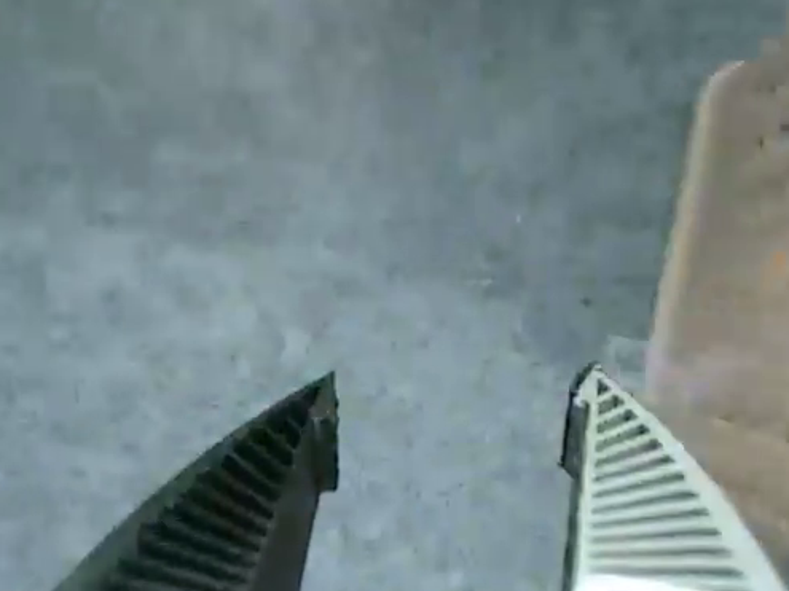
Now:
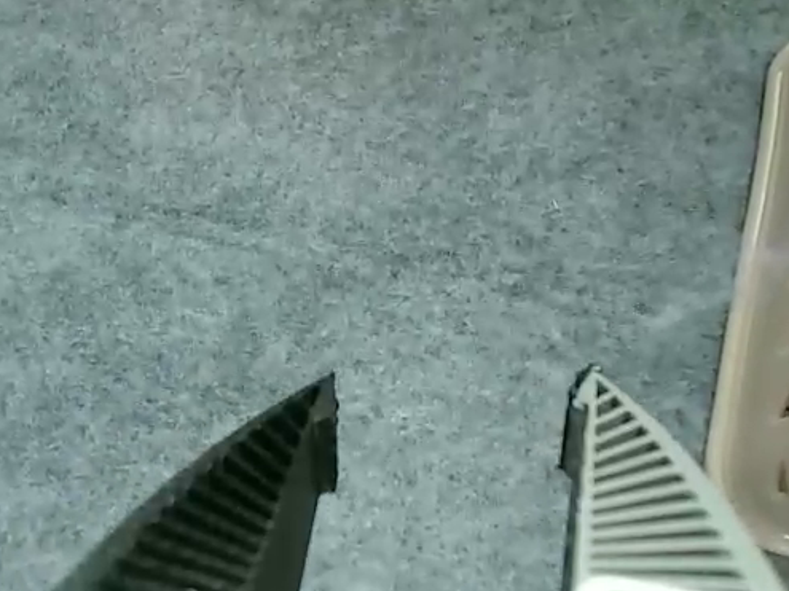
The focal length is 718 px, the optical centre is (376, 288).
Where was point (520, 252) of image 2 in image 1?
[491, 260]
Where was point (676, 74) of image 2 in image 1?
[619, 100]
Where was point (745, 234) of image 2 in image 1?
[668, 242]
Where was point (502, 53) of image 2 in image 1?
[472, 82]
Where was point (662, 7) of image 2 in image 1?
[609, 36]
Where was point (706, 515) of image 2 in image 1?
on the gripper
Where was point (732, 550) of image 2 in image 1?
on the gripper
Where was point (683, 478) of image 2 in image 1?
on the gripper
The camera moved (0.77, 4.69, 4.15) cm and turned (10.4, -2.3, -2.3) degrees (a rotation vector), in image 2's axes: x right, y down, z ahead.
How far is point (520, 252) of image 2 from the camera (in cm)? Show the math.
Match in image 1: (491, 260)
Lens distortion: small
With the camera's turn undone = (491, 260) rotated by (-10.4, 2.3, 2.3) degrees = (521, 397)
Disparity in y = 397 - 252 = 145 px
Pixels from centre = 397 - 288 = 109 px
Depth = (focal length * move down - pixels from centre * move ahead) / disparity = (718 * 4.69 - 109 * 4.15) / 145 = (3367.42 - 452.35) / 145 = 2915.07 / 145 = 20.1 cm
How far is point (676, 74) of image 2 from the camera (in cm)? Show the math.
Match in image 1: (619, 100)
Lens distortion: small
With the camera's turn undone = (619, 100) rotated by (-10.4, 2.3, 2.3) degrees = (649, 243)
Disparity in y = 243 - 74 = 169 px
Pixels from centre = 243 - 288 = -45 px
Depth = (focal length * move down - pixels from centre * move ahead) / disparity = (718 * 4.69 - (-45) * 4.15) / 169 = (3367.42 - (-186.75)) / 169 = 3554.17 / 169 = 21.0 cm
